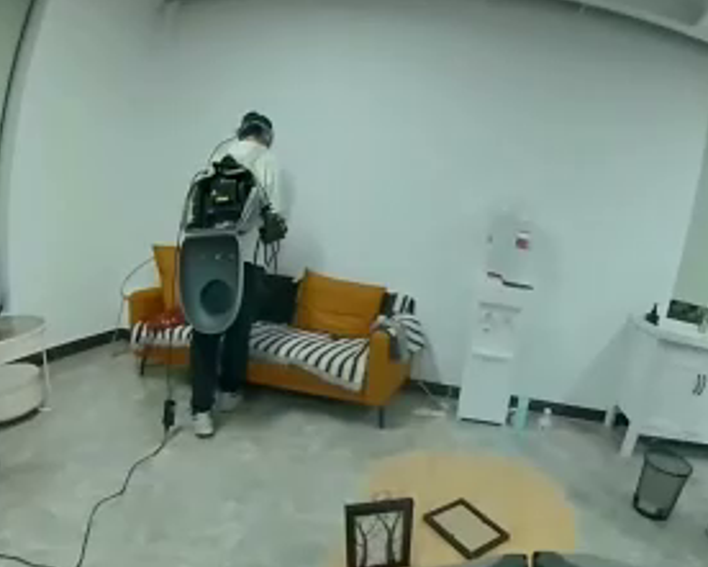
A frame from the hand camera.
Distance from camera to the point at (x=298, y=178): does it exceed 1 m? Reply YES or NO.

YES

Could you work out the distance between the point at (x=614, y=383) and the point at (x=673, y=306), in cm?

67.6

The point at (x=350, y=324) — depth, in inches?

91.4

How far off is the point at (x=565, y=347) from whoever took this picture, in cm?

208.7

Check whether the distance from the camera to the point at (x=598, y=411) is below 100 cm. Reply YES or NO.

NO

